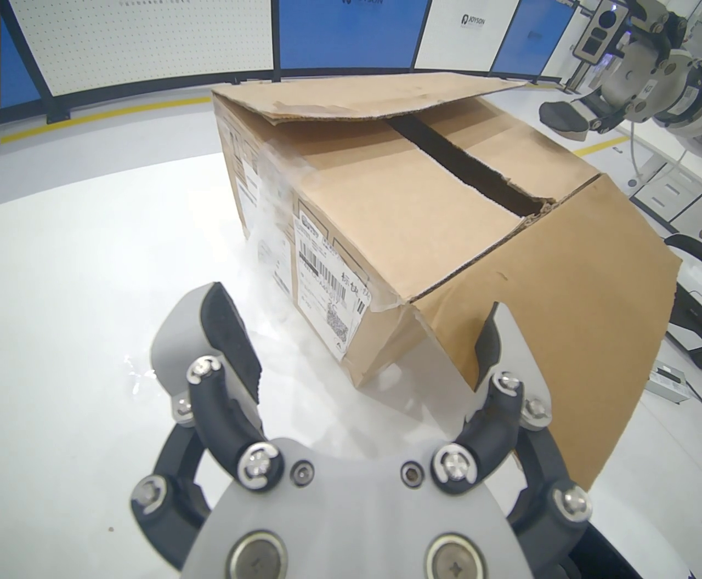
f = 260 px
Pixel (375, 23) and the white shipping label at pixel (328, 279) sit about 292.2 centimeters from each other.
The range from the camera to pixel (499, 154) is 24.8 centimeters.
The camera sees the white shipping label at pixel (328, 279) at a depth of 17.6 centimeters.
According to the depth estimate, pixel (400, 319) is 13.5 centimeters from the camera.
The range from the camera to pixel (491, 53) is 288.7 centimeters.
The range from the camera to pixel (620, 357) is 13.8 centimeters.
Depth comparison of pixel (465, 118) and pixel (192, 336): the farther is pixel (465, 118).
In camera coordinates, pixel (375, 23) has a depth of 206.0 centimeters.
